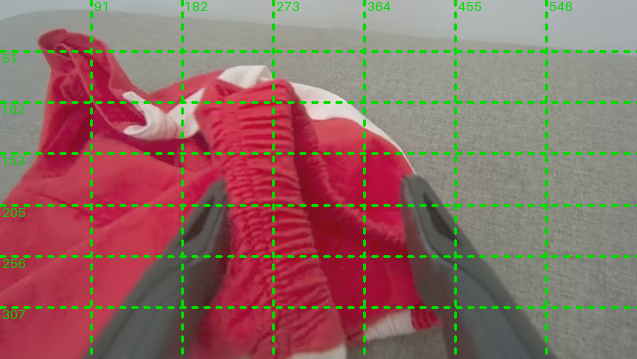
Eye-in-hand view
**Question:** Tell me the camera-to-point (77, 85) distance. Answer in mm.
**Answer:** Roughly 236 millimetres from the viewpoint.

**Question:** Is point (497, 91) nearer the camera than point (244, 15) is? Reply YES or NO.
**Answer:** YES

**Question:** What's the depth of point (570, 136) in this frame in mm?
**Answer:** The depth is 219 millimetres.

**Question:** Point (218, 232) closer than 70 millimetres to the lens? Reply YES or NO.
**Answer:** NO

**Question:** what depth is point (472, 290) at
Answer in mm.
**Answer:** Its depth is about 75 millimetres.

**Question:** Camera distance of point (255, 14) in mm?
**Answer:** About 566 millimetres.

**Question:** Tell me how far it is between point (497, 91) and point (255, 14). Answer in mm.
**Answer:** My estimate is 404 millimetres.

